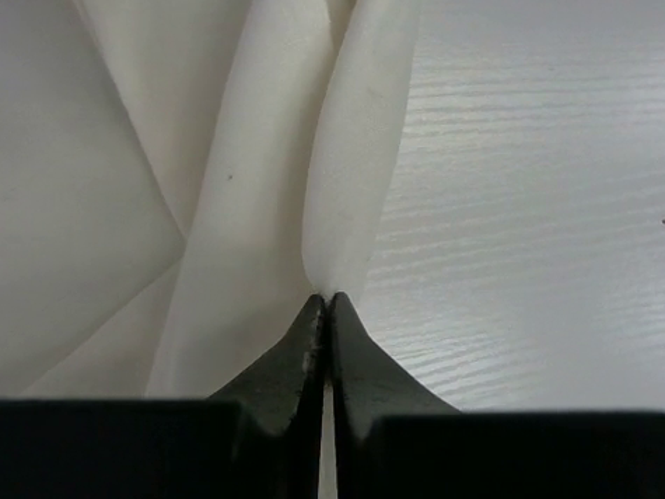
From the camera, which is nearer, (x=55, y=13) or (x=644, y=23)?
(x=55, y=13)

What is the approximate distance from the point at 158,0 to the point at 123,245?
0.08 meters

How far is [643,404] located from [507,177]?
11.1cm

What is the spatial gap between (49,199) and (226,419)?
0.17m

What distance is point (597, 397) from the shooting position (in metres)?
0.22

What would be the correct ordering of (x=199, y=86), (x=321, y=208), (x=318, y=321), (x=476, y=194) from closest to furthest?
(x=318, y=321)
(x=321, y=208)
(x=199, y=86)
(x=476, y=194)

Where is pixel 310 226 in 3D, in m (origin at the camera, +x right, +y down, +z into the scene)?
(-0.007, -0.007, 0.162)

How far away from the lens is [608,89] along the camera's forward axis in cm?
21.6

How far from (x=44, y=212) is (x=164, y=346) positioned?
59 mm

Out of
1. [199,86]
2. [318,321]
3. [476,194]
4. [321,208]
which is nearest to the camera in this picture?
[318,321]

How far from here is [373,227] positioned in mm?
181

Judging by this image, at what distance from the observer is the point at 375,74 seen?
174mm

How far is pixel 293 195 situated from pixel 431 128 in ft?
0.22

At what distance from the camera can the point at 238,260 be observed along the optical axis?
163mm

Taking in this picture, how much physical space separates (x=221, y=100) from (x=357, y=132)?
0.161ft

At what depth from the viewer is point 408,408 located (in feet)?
0.25

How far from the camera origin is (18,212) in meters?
0.18

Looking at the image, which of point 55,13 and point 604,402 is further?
point 604,402

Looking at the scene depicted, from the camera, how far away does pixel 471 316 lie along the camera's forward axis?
20.9cm

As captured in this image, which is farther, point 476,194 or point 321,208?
point 476,194

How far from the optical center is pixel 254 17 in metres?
0.17

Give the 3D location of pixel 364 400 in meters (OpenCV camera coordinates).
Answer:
(0.005, 0.022, 0.081)

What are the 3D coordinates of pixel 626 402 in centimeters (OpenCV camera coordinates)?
(12.0, 6.3, 22.4)
